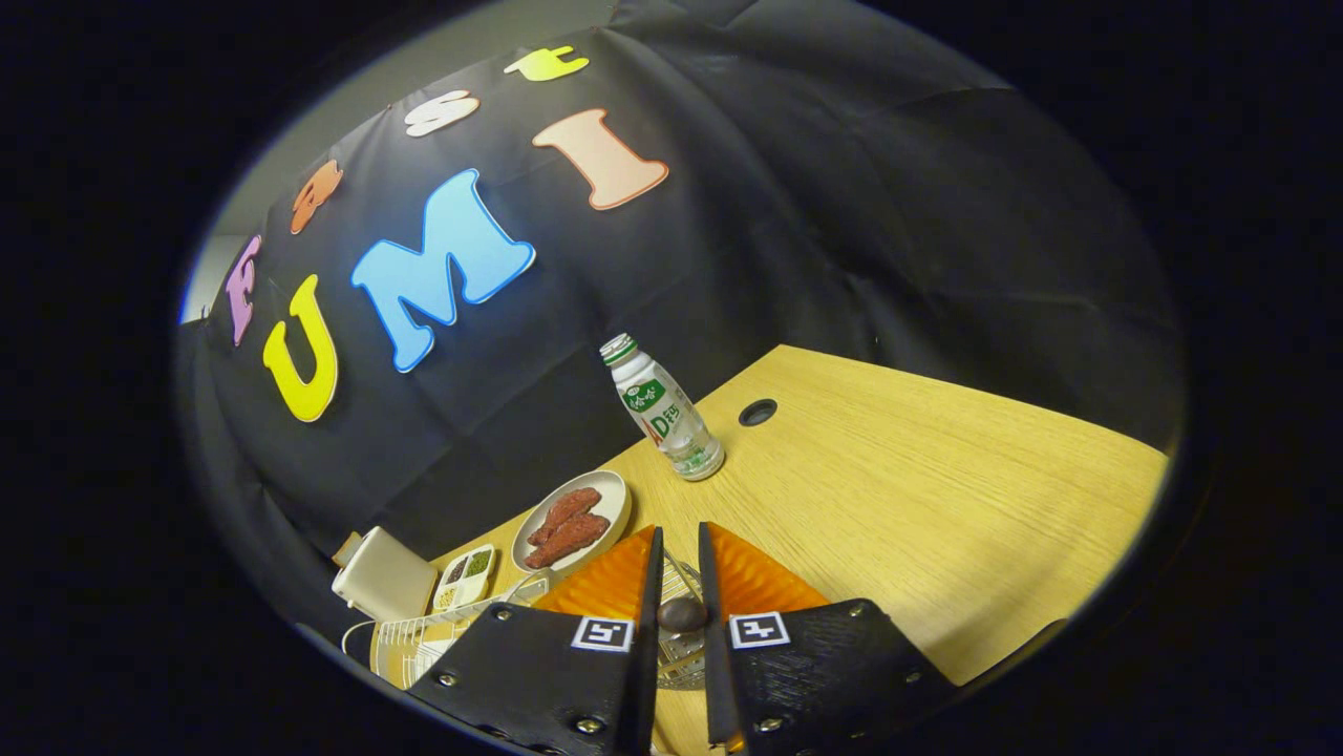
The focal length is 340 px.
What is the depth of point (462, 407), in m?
0.517
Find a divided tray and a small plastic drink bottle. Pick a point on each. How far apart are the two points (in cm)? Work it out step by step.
Divided tray: at (465, 578), depth ≈ 37.5 cm
Small plastic drink bottle: at (663, 410), depth ≈ 32.5 cm
Offset in the image plane ≈ 44.3 cm
Depth offset = 37.5 − 32.5 = 5.0 cm
Total distance = √(offset in the image plane² + depth offset²) = √(44.3² + 5.0²) = 44.6 cm
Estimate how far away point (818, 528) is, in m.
0.228
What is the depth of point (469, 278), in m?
0.474
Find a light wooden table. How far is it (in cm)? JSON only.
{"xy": [923, 504], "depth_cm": 18.6}
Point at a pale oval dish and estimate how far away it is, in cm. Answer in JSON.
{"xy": [611, 496], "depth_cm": 43.0}
